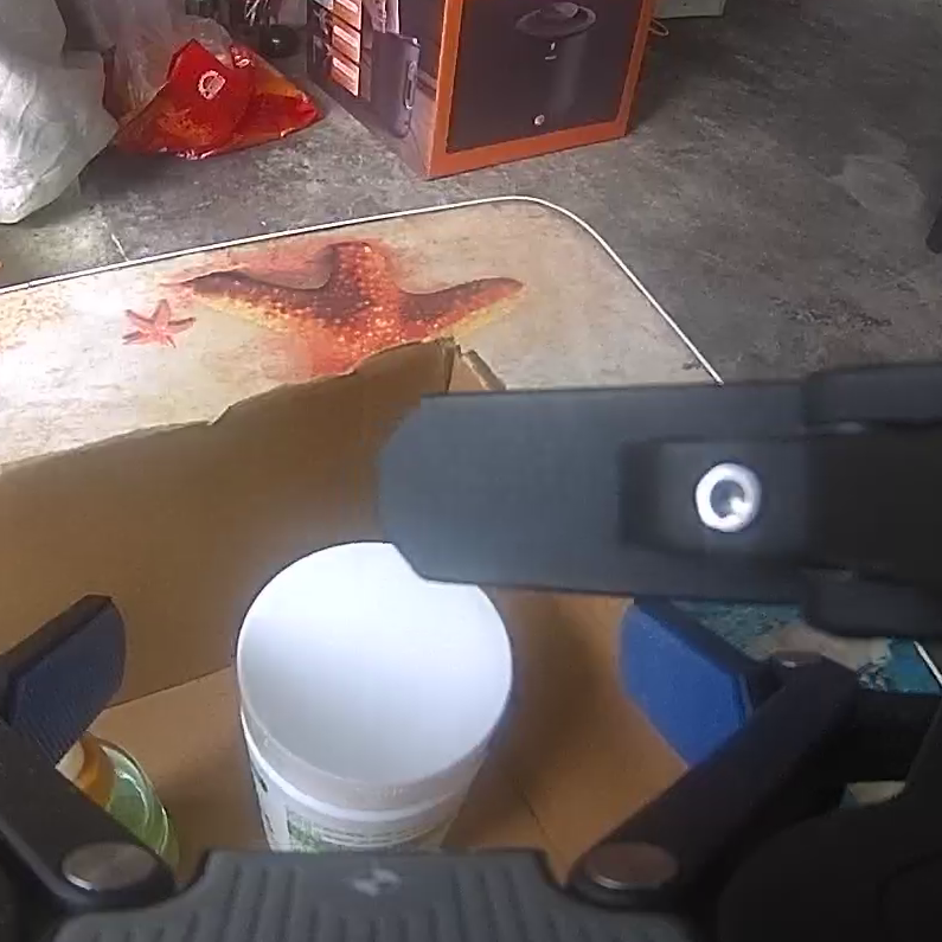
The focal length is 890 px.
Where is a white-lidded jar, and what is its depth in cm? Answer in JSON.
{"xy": [373, 677], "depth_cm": 15.5}
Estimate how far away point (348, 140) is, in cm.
144.6
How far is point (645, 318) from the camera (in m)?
0.41
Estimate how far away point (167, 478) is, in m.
0.21
